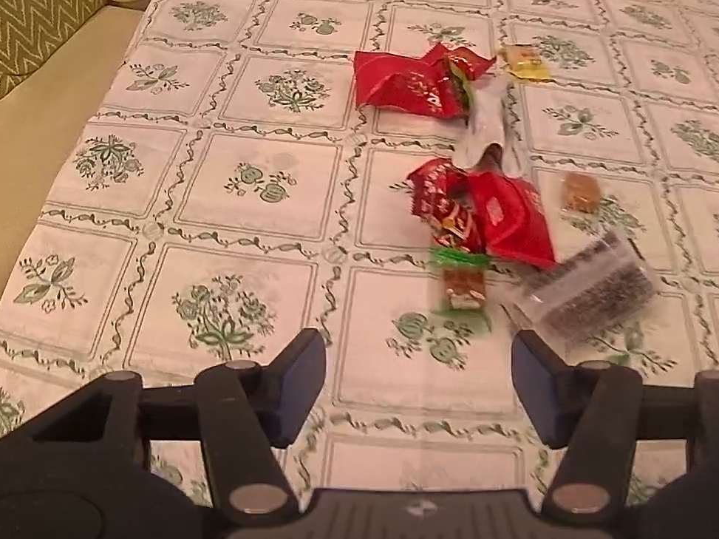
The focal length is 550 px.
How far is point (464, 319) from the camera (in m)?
0.266
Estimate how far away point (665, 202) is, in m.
0.334
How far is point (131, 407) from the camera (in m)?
0.078
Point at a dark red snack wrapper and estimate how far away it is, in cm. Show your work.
Pixel: (506, 204)
Edges: (498, 173), (523, 261)
Size in pixels = sqrt((523 - 498)**2 + (261 - 173)**2) = 91 px
Actual size ~ 4.9 cm
Depth = focal length * actual size / size in pixels = 550 * 4.9 / 91 = 29.6 cm
